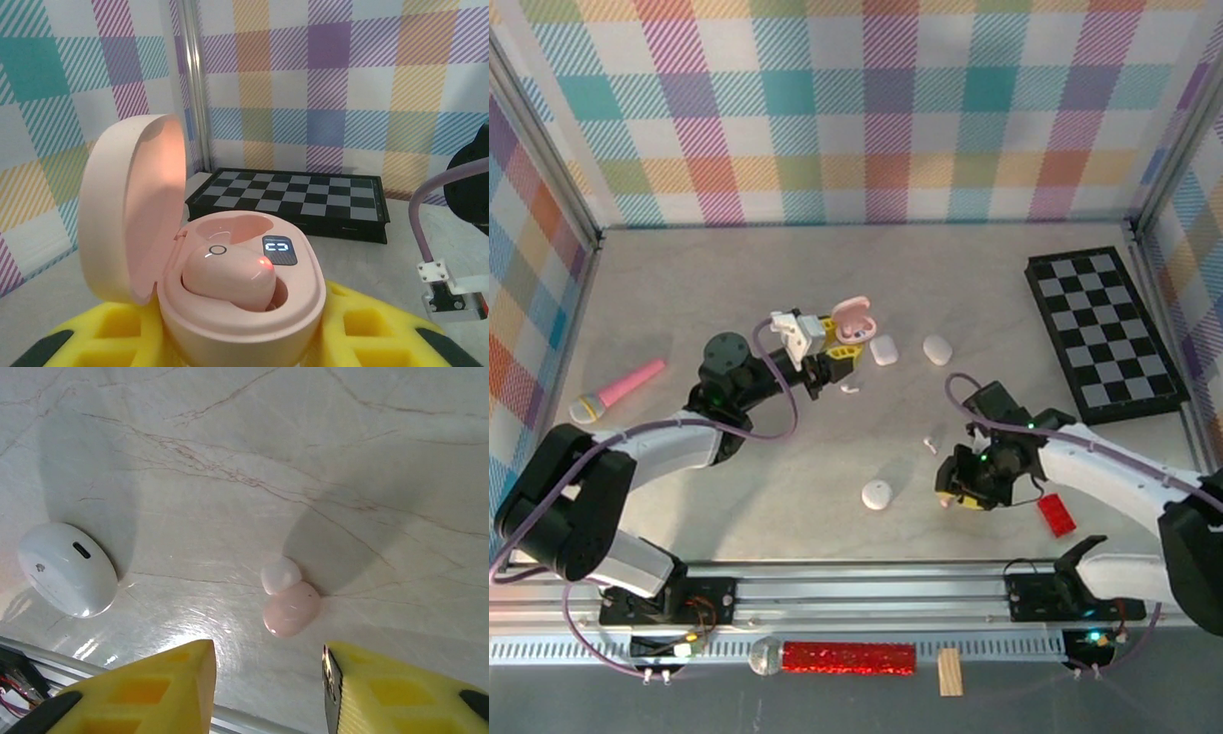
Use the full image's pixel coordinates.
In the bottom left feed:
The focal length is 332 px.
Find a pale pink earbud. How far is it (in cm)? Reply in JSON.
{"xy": [289, 603], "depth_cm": 10.5}
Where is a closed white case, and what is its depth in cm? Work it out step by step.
Location: (68, 568)
Edges: (29, 530), (107, 607)
Apparent span = √((107 - 29)² + (607 - 530)²) = 110 px
Actual span ≈ 4.8 cm
Distance = focal length × actual span / apparent span = 332 × 4.8 / 110 = 14.5 cm
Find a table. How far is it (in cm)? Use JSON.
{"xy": [404, 431], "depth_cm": 7.2}
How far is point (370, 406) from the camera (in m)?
0.072
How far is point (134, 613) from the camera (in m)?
0.173
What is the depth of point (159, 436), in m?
0.103
